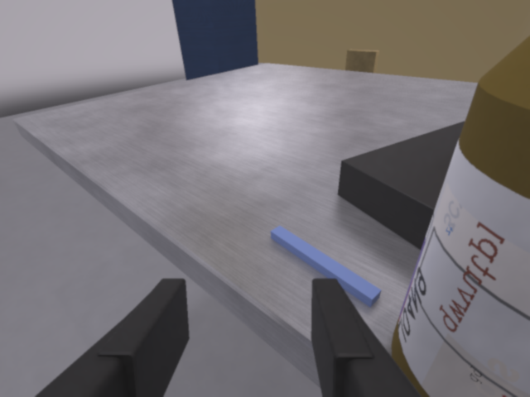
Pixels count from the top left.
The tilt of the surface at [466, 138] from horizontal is 89°.
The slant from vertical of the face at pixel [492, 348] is 0°.
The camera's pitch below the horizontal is 33°.
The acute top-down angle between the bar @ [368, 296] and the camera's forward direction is 40°.
